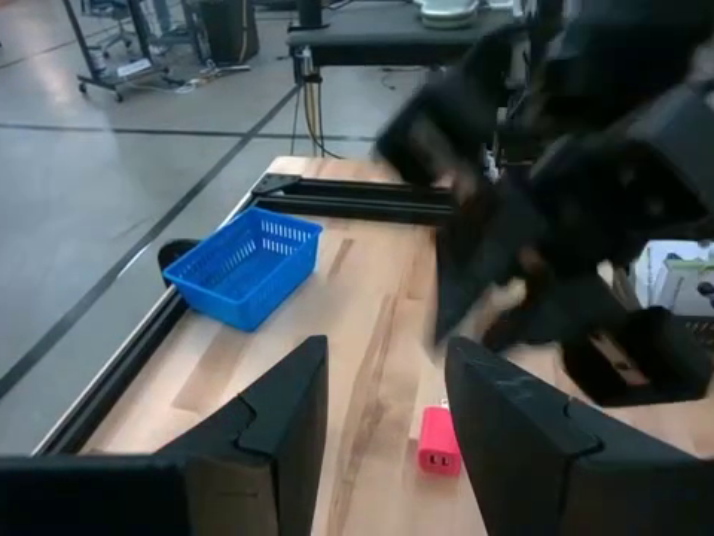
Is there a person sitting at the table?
No, nobody is visible.

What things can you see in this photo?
There is a wooden table with a plastic basket, a small pinkish-red charger-like block, black gripper fingers and a blurry dark robot arm, with equipment on the floor behind.

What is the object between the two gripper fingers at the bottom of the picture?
It is a small pinkish-red block with two slots in its end, resembling a USB charger.

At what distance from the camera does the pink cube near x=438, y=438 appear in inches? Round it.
Approximately 14 inches.

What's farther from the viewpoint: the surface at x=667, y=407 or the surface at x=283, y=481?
The surface at x=667, y=407.

